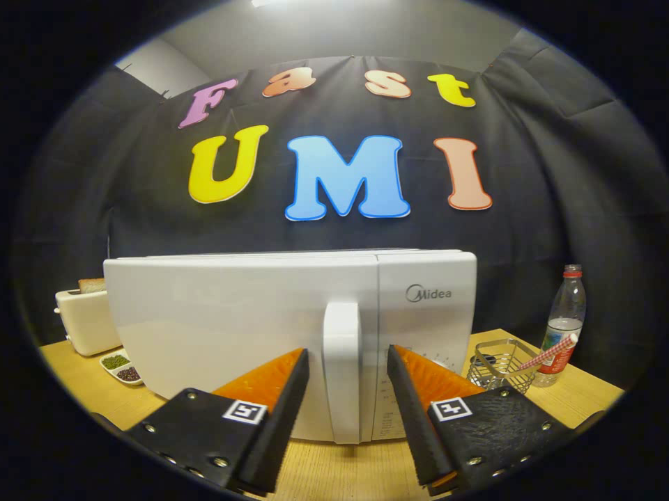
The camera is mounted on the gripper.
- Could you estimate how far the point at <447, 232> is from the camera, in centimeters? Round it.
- about 56 cm
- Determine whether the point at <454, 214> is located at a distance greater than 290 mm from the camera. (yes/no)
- yes
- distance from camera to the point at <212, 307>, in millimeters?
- about 137 mm
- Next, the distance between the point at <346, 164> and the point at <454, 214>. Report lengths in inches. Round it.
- about 13 in
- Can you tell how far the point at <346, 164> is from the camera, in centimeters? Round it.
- about 60 cm
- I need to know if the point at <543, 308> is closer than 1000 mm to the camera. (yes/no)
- yes
